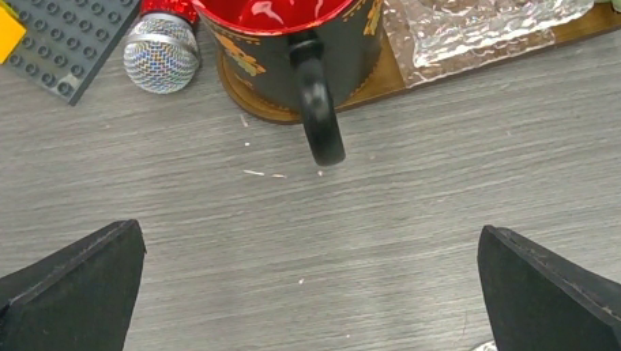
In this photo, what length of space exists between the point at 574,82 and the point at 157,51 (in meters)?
0.279

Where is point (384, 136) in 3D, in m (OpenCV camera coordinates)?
(0.051, -0.027, 0.400)

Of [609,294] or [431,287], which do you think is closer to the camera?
[609,294]

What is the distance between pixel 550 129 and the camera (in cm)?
38.8

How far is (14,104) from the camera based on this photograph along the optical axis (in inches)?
17.31

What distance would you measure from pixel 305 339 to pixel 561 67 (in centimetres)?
25.0

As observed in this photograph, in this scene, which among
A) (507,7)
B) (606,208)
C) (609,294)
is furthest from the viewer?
(606,208)

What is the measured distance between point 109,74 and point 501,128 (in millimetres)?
284

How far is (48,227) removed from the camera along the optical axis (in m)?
0.413

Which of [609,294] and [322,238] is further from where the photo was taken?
[322,238]

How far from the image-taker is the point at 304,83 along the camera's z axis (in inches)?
10.96

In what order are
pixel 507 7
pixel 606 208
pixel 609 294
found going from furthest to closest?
pixel 606 208 > pixel 507 7 > pixel 609 294

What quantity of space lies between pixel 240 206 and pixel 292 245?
0.045m

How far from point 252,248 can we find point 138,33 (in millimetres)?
160

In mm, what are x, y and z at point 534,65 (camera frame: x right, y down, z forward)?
(154, -76, 400)

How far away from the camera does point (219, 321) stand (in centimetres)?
38.4

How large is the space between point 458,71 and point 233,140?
15.9 cm

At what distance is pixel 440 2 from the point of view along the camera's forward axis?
309 mm

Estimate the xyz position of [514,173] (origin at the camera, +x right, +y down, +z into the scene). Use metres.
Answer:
(0.134, -0.002, 0.384)

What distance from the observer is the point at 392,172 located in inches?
15.51

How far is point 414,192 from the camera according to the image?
389 millimetres

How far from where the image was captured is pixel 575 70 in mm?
396
